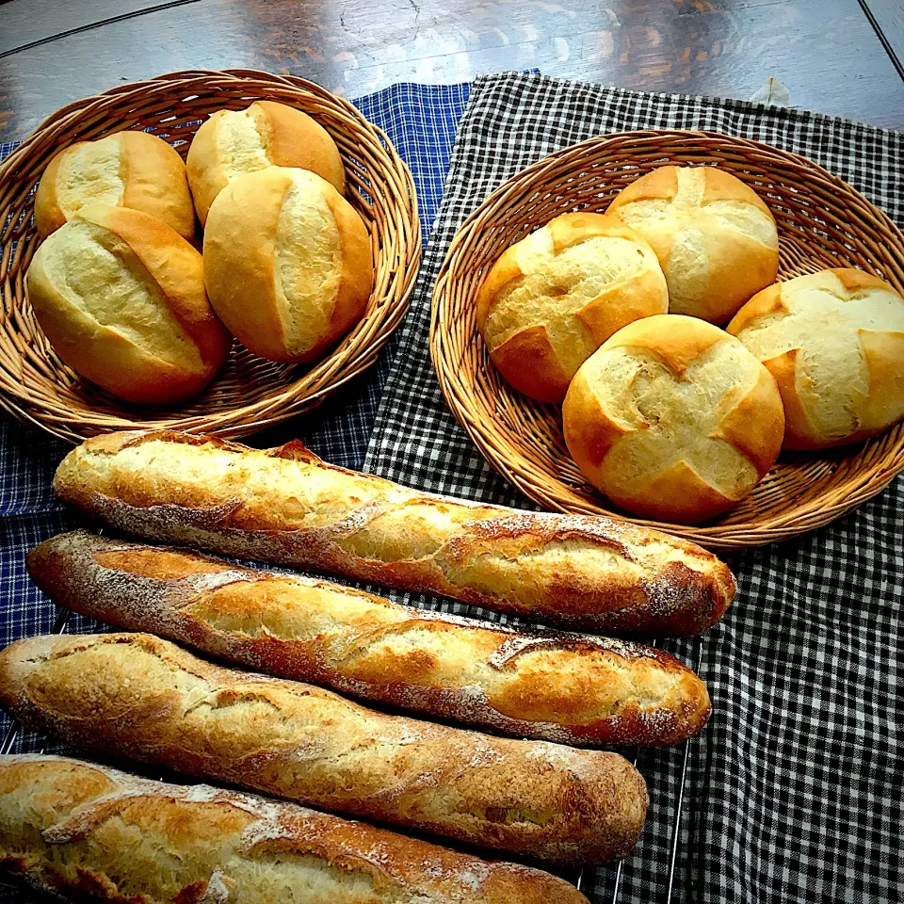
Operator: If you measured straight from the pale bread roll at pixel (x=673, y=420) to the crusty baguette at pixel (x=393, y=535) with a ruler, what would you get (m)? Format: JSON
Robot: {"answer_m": 0.148}
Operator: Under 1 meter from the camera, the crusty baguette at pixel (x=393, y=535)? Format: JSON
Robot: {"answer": true}
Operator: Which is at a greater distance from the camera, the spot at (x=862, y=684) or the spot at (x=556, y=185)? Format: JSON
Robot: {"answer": "spot at (x=556, y=185)"}
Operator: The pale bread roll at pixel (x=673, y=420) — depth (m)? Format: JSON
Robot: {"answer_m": 0.621}
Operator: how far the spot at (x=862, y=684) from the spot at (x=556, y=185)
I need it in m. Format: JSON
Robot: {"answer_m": 0.322}
